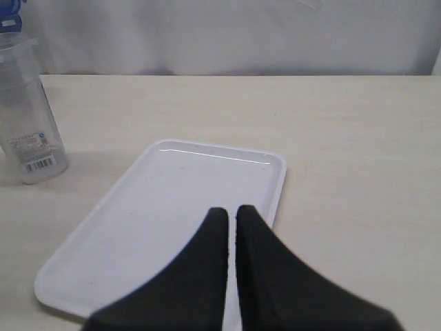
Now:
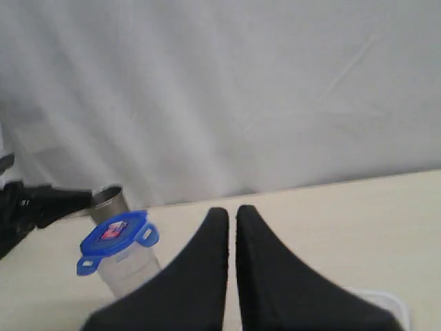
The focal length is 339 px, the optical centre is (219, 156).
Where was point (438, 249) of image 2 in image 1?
[330, 132]
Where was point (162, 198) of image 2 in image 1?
[65, 64]
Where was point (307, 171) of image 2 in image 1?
[229, 60]
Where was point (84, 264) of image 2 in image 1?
out of view
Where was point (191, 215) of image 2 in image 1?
[97, 85]
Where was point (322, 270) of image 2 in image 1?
[222, 139]
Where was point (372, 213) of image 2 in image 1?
[280, 103]
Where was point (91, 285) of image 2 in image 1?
out of view
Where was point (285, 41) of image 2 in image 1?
out of view
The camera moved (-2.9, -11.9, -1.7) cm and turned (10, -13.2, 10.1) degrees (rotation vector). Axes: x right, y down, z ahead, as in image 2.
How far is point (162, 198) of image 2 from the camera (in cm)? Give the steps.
Match in image 1: (65, 64)
Lens distortion: small
Without the rotation = (65, 64) rotated by (-10, 13.2, -10.1) degrees = (147, 149)
Parallax in y = 149 - 198 = -49 px
Pixels from centre = 149 - 156 = -7 px
Depth = (focal length * move down - pixels from centre * move ahead) / parallax = (339 * (-11.9) - (-7) * (-1.7)) / (-49) = (-4034.1 - 11.9) / (-49) = -4046 / (-49) = 82.6 cm
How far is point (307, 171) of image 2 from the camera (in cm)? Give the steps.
Match in image 1: (229, 60)
Lens distortion: small
Without the rotation = (229, 60) rotated by (-10, 13.2, -10.1) degrees = (295, 113)
Parallax in y = 113 - 171 = -58 px
Pixels from centre = 113 - 156 = -43 px
Depth = (focal length * move down - pixels from centre * move ahead) / parallax = (339 * (-11.9) - (-43) * (-1.7)) / (-58) = (-4034.1 - 73.1) / (-58) = -4107.2 / (-58) = 70.8 cm
